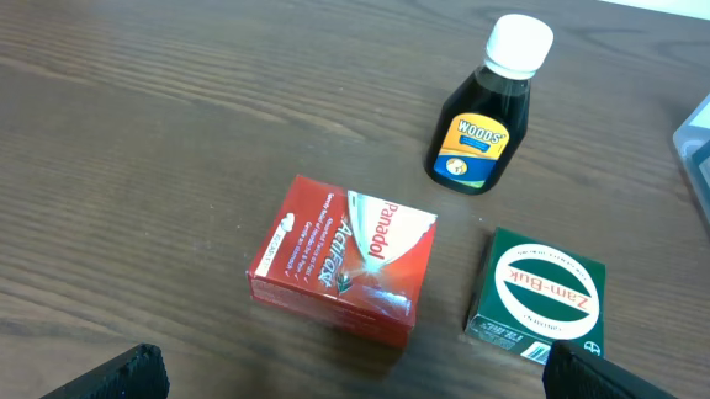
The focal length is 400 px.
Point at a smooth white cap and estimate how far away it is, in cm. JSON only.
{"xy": [522, 36], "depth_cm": 20.3}
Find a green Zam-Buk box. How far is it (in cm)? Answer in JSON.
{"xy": [538, 306], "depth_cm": 20.7}
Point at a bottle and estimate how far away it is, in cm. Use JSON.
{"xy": [481, 128], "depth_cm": 23.8}
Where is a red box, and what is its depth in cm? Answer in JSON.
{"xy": [338, 266], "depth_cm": 20.4}
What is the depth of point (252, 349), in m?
0.206
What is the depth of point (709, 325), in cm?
23.7
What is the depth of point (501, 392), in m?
0.204
